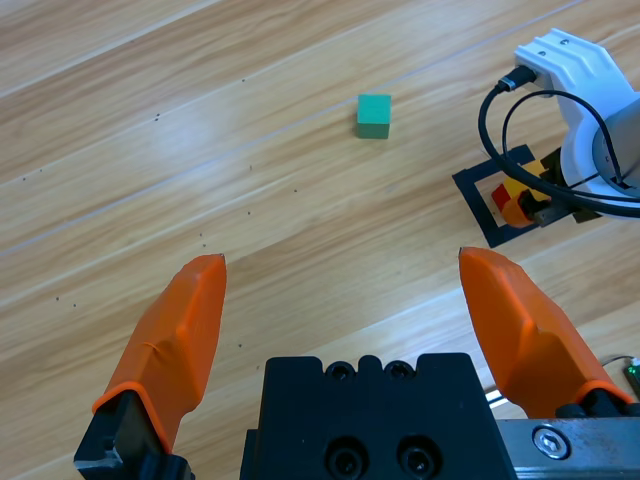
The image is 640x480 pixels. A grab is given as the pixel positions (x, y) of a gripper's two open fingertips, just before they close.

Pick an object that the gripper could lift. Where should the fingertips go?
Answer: [[350, 121], [397, 122]]

